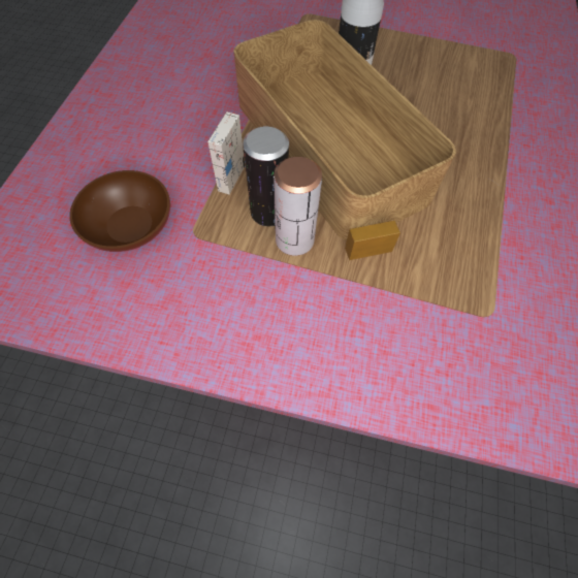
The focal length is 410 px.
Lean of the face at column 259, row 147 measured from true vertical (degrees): 90 degrees
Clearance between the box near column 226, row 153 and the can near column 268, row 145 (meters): 0.04 metres
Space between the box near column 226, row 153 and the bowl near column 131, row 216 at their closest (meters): 0.07 metres
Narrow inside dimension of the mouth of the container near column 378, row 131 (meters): 0.16 metres
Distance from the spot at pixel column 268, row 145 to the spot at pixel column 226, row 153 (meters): 0.10 metres
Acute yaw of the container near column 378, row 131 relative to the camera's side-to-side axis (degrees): 60 degrees
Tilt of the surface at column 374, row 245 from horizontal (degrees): 90 degrees
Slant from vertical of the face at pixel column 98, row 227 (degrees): 56 degrees
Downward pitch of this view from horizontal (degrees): 63 degrees
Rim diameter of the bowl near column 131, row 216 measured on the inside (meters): 0.12 metres
